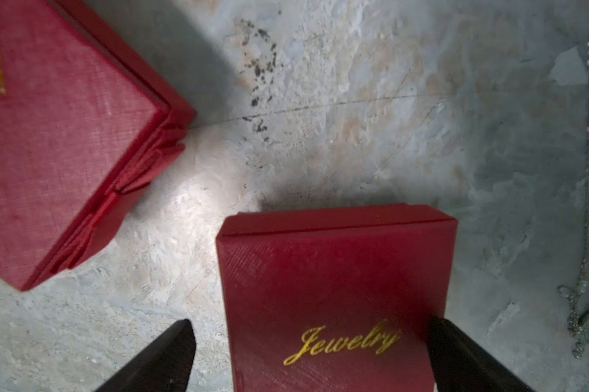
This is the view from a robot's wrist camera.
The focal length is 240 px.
how far to strafe and how far to raise or lower to aim at the small red box at (331,300)
(Unit: centimetres) Answer: right 0.9, up 1.7
How far left or right, up or down, and forward or back must the fingertips move to reach the larger red box at (38,131)? (Unit: centimetres) Answer: left 7.9, up 7.2, forward 0.8
